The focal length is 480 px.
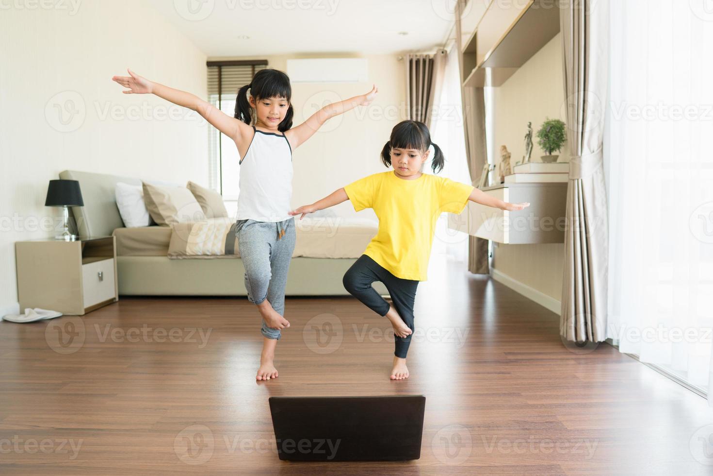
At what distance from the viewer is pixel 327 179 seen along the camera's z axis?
654cm

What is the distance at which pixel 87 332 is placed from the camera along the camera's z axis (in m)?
2.71

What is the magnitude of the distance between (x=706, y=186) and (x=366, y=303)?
1353mm

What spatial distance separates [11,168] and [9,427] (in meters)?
2.14

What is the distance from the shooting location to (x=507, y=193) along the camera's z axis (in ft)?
8.80

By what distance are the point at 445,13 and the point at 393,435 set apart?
4.88 metres

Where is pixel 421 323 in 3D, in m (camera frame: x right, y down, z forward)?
(0.40, 0.52, 2.91)

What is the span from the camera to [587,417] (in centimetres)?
159

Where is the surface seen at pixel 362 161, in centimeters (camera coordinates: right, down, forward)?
(8, -104, 649)

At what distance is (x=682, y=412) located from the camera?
5.34 feet

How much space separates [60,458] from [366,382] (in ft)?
3.44

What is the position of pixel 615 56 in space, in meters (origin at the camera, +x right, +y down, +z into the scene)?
(1.26, -0.88, 2.32)

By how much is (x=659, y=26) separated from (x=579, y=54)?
1.18ft

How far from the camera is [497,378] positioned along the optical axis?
197 cm

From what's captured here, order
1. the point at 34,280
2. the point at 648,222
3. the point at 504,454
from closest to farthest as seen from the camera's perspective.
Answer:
the point at 504,454 → the point at 648,222 → the point at 34,280

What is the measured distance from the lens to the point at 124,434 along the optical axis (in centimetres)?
149

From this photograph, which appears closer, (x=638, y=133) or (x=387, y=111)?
(x=638, y=133)

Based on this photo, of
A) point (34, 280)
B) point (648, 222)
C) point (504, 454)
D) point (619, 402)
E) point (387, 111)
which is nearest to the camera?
point (504, 454)

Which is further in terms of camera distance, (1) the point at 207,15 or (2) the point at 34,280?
(1) the point at 207,15

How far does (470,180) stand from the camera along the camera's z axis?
475cm

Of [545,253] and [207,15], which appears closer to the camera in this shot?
[545,253]

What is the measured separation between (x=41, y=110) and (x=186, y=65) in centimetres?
273

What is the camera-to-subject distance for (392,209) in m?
1.87
